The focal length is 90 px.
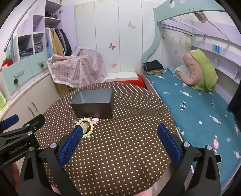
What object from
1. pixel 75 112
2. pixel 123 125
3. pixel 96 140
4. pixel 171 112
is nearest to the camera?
pixel 96 140

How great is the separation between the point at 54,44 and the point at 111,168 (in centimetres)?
146.2

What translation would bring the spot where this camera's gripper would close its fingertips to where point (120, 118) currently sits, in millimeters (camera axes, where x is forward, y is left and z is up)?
(193, -4, -28)

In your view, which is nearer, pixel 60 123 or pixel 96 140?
pixel 96 140

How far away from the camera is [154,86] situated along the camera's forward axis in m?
1.135

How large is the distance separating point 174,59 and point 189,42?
0.601 meters

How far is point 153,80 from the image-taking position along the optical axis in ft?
4.085

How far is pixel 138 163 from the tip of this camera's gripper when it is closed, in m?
0.141

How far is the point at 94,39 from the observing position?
1.345 metres

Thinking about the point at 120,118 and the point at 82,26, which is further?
the point at 82,26

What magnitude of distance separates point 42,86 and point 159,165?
3.827 ft

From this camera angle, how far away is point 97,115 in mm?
319

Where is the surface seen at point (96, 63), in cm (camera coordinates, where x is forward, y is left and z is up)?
(125.1, 32.4, 53.6)

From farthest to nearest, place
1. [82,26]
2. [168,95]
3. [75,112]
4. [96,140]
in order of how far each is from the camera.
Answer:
1. [82,26]
2. [168,95]
3. [75,112]
4. [96,140]

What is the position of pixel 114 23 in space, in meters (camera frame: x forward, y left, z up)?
(1.182, 0.070, 1.309)

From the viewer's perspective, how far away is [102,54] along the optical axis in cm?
151.9

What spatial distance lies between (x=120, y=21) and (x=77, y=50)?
0.884 m

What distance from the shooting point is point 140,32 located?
128.0cm

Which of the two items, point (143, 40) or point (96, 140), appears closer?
point (96, 140)

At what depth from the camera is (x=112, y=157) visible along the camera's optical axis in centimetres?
20.7

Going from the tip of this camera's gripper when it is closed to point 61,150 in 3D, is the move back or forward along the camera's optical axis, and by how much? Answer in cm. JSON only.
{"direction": "back", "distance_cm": 7.1}

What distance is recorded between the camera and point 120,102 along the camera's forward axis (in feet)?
1.317

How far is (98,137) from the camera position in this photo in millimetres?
263

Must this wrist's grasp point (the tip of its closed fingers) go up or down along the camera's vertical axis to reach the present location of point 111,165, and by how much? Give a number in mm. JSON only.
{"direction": "down", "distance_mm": 124}

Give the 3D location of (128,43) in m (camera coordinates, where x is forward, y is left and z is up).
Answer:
(1.413, -0.162, 0.998)

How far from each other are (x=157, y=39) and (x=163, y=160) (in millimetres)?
1780

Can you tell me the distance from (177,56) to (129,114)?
1.875 m
